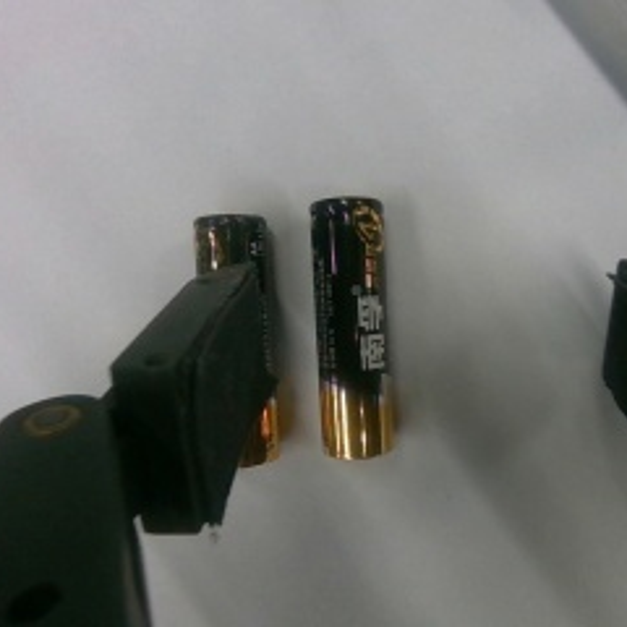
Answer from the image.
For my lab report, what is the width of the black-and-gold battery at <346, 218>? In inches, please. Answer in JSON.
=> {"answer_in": 0.5}
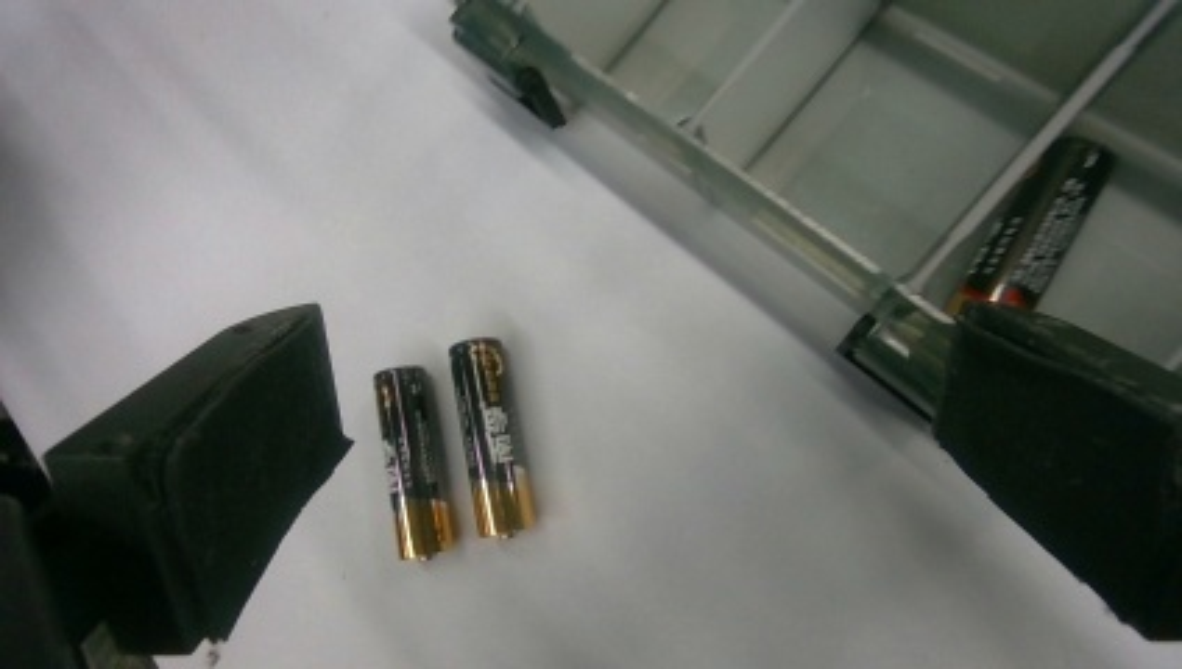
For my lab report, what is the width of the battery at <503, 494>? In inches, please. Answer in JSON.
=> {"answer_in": 0.5}
